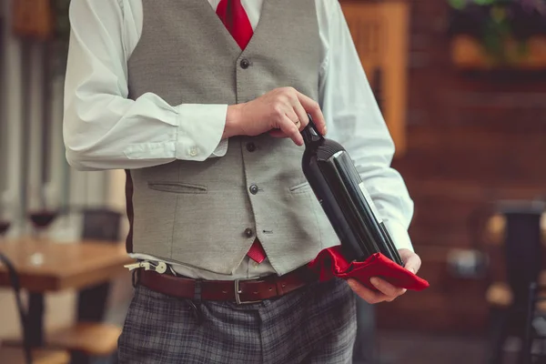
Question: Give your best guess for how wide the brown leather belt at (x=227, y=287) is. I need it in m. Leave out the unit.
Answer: 0.030

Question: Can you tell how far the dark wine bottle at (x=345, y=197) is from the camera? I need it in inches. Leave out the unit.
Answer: 74.8

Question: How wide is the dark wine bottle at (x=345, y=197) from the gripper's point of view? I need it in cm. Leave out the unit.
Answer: 7.4

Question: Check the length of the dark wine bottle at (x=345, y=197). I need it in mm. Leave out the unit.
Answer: 270

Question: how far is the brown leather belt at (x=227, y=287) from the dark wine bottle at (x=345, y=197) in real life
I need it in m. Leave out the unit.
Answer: 0.242

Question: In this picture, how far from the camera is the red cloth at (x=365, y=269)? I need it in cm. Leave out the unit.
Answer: 183.0

